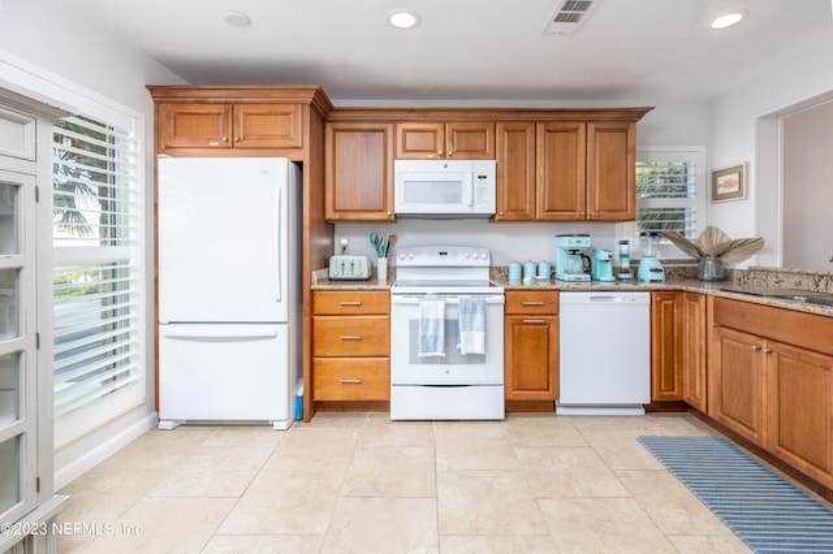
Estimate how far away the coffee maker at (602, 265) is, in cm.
332.2
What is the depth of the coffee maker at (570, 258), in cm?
338.5
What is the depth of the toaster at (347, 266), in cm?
331.4
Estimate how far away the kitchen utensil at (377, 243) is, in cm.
354.7
